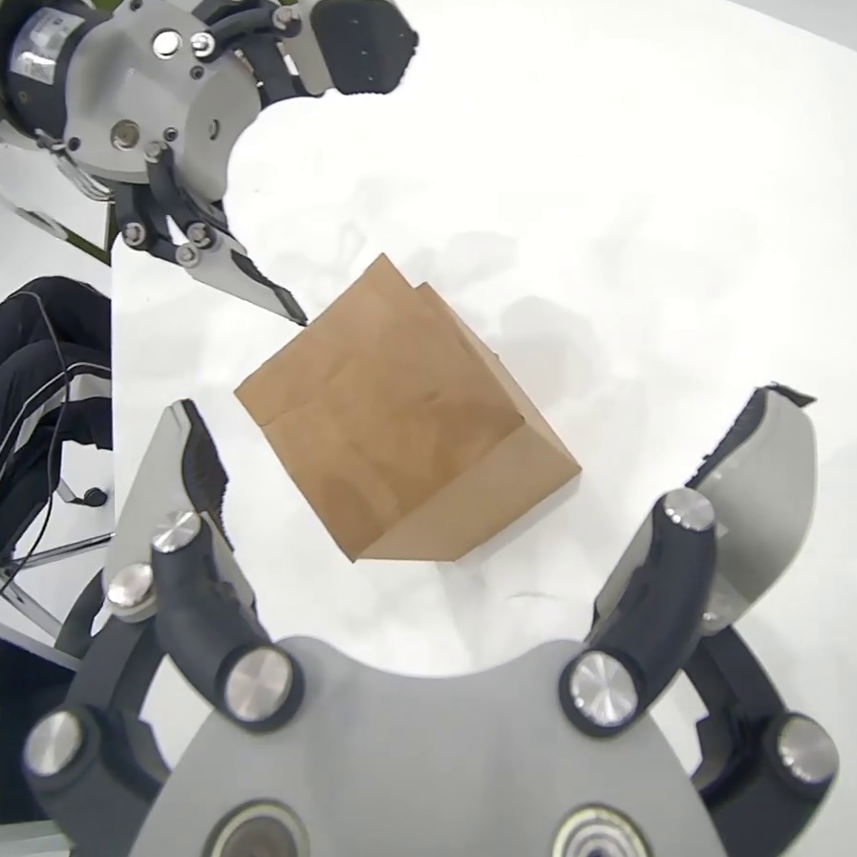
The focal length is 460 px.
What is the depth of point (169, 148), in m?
0.189
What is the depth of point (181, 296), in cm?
47.6
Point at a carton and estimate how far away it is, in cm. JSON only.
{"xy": [397, 428], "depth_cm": 17.9}
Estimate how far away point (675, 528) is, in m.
0.072
